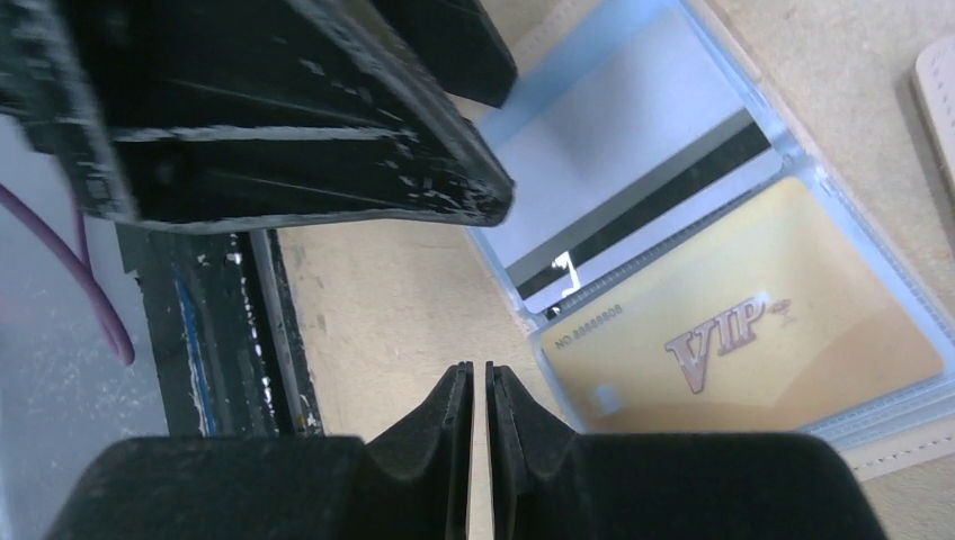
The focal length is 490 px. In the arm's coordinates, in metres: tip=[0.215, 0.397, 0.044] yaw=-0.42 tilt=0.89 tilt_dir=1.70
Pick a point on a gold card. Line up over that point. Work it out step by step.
Gold card: at (753, 334)
Spot straight below the gripper: (518, 379)
Error right in the image ≈ 0.072 m
Error up in the image ≈ 0.021 m
Image right, in the arm's axes = (cos(yaw), sin(yaw)) = (cos(-0.42), sin(-0.42)) = (0.913, -0.408)
Image up, in the arm's axes = (-sin(yaw), cos(yaw)) = (0.408, 0.913)
Move = error right × image right + error up × image up = 0.072 × (0.913, -0.408) + 0.021 × (0.408, 0.913) = (0.074, -0.010) m
Target = tip + move = (0.215, 0.397) + (0.074, -0.010) = (0.289, 0.387) m
Distance to move = √(0.074² + (-0.010)²) = 0.075 m
Lined up already (within 0.02 m)? 0.075 ≥ 0.02, so no
